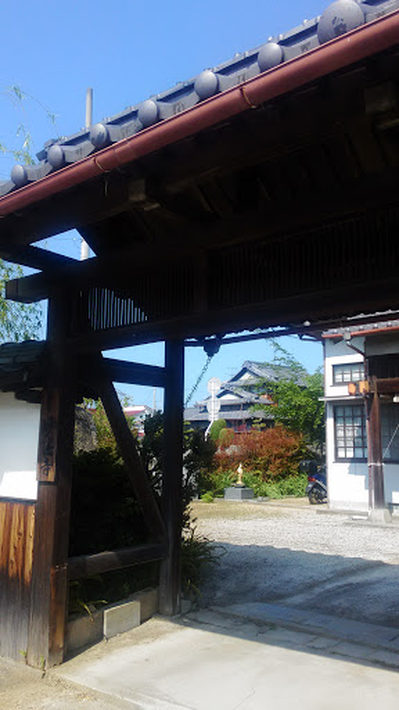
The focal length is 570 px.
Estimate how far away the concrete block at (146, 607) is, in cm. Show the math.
Opposite edges: (140, 591), (150, 618)
Physical span ~ 28.4 cm
Span in pixels = sqrt((150 - 140)**2 + (618 - 591)**2) = 29 px
Distance = focal length * physical span / span in pixels = 570 * 28.4 / 29 = 558.2 cm
